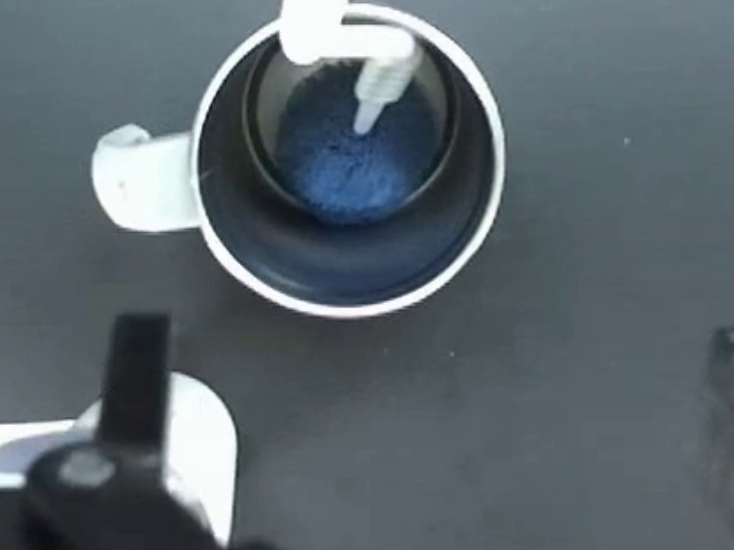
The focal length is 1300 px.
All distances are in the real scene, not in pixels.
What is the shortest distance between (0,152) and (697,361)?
32.8 cm

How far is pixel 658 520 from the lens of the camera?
2.012 feet

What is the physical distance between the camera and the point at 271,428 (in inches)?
23.83

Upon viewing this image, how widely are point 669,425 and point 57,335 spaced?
28.2cm

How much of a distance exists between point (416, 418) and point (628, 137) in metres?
0.157

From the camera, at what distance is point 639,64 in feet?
1.888

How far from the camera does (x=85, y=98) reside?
0.577 metres

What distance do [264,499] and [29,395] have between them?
122mm

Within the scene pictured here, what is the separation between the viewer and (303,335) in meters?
0.597

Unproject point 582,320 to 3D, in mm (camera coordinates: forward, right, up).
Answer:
(596, 94, -20)

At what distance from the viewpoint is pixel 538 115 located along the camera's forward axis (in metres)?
0.579

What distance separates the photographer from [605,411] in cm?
60.4

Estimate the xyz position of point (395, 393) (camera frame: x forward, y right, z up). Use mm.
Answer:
(602, 12, -54)

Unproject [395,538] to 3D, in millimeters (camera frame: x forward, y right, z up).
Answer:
(615, 12, -123)

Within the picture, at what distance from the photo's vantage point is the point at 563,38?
573 mm

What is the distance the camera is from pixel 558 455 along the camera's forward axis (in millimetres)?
608
